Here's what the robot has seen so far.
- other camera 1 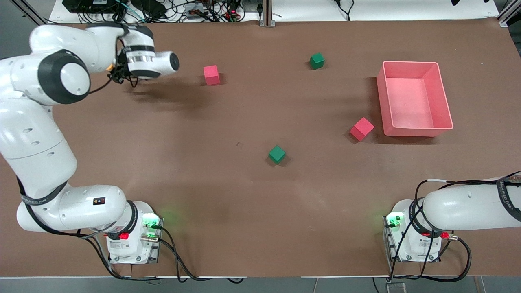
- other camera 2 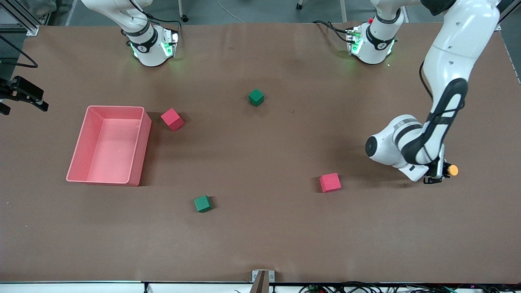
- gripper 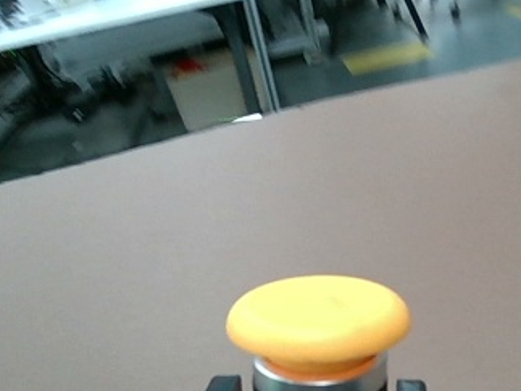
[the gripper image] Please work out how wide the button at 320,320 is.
Approximately 0.04 meters.
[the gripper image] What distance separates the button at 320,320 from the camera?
It's about 0.12 meters away.
